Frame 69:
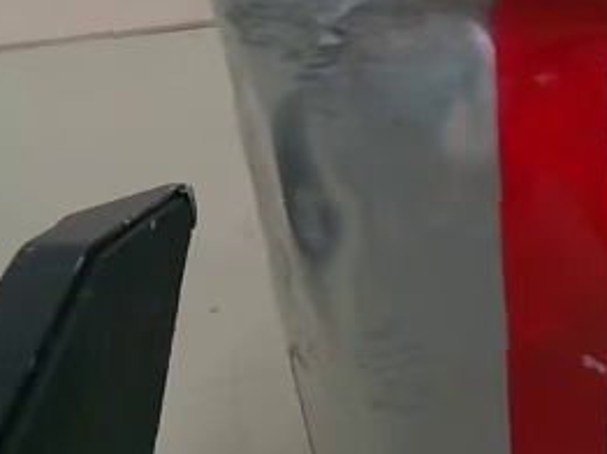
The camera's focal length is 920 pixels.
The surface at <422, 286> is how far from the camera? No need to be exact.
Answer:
About 8 centimetres.
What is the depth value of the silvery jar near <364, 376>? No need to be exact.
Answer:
About 10 centimetres.
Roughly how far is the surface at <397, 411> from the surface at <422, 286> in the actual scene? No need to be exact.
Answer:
About 2 centimetres.
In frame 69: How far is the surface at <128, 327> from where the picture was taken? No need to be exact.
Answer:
About 8 centimetres.
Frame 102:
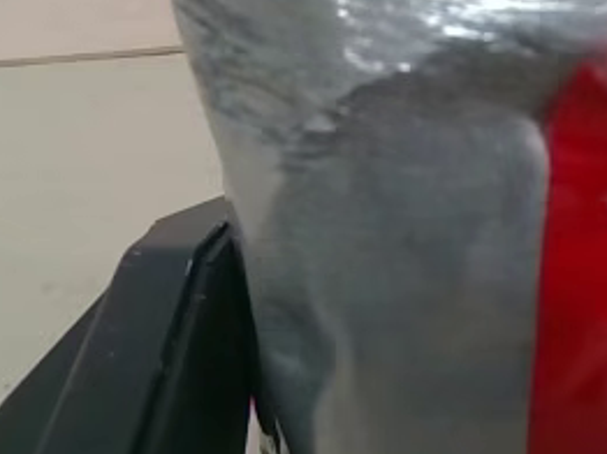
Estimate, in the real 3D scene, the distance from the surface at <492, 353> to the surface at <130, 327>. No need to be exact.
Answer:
About 3 centimetres.
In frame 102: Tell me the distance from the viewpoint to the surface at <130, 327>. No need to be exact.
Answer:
About 7 centimetres.
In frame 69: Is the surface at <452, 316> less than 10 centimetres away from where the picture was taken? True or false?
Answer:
True.
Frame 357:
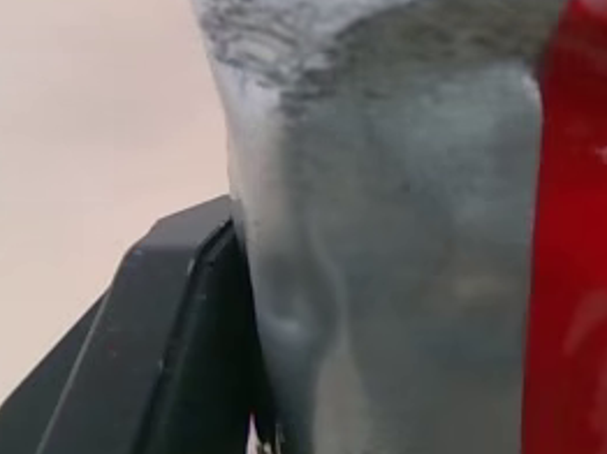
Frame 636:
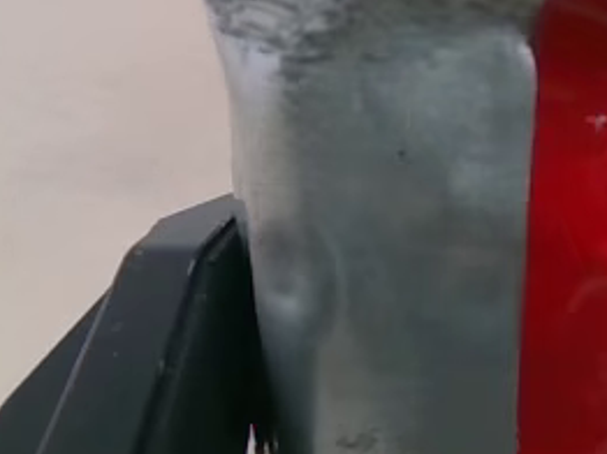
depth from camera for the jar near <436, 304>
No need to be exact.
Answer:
About 6 centimetres.
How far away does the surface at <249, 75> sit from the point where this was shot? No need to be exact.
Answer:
About 6 centimetres.
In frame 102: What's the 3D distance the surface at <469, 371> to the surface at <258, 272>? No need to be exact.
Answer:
About 2 centimetres.
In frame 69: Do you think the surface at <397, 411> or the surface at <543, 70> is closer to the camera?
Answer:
The surface at <543, 70>.
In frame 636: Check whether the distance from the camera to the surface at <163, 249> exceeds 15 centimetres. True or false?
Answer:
False.
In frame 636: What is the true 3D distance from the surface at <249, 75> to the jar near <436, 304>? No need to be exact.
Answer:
About 2 centimetres.
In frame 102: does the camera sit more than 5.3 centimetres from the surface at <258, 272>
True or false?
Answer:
True.
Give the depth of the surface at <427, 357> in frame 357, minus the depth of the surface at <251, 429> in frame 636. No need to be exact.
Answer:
-2 centimetres.
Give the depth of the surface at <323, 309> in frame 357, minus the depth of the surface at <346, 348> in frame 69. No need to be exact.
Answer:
-3 centimetres.
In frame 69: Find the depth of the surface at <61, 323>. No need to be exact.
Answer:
About 7 centimetres.
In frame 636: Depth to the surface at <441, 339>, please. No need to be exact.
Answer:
About 6 centimetres.
